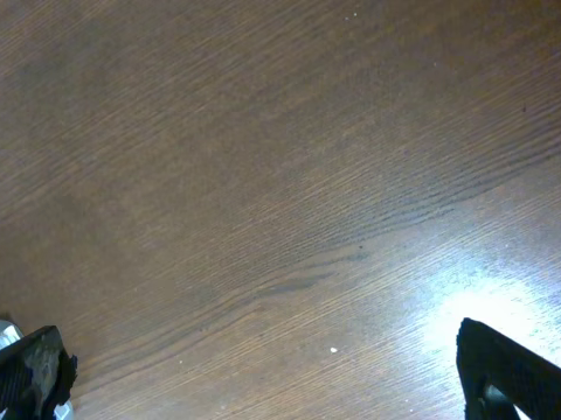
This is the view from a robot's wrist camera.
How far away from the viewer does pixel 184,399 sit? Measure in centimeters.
About 32.7cm.
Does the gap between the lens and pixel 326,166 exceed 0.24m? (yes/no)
Yes.
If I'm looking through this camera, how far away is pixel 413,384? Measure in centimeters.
About 33.0cm.
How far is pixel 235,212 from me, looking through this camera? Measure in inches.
About 12.1in.
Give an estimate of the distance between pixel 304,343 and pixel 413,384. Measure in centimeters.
About 9.8cm.
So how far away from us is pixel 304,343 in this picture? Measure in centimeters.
About 32.3cm.
